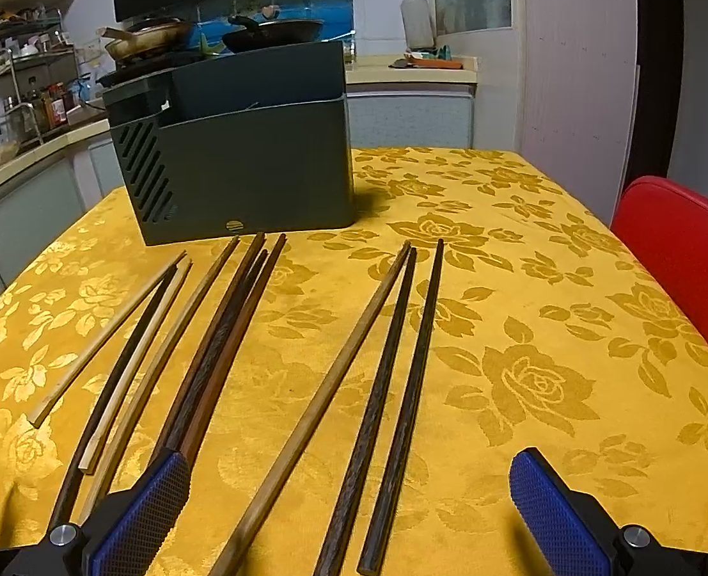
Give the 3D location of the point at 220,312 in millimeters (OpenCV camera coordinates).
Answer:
(-85, 14, 242)

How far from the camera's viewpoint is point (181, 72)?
301 millimetres

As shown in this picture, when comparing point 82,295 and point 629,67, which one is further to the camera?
point 629,67

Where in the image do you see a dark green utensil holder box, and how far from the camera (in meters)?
[245, 169], 0.321 meters

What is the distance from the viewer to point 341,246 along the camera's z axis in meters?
0.317

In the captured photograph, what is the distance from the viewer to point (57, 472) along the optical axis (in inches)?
5.68

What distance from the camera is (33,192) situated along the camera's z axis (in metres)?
0.791

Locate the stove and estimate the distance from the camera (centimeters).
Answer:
(153, 64), 98.7 centimeters

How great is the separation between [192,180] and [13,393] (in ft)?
0.757

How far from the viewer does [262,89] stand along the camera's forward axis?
321mm

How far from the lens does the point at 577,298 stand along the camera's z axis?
250 millimetres

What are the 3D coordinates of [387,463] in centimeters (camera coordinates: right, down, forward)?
(1.4, 7.1, 15.1)

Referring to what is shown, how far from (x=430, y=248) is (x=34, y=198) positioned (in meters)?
1.069

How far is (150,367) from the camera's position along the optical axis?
0.201 m

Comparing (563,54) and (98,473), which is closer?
(98,473)

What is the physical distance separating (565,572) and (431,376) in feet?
0.439

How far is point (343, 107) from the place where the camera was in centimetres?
29.8

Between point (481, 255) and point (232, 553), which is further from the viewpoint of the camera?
point (481, 255)

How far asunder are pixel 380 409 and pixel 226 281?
6.49 inches
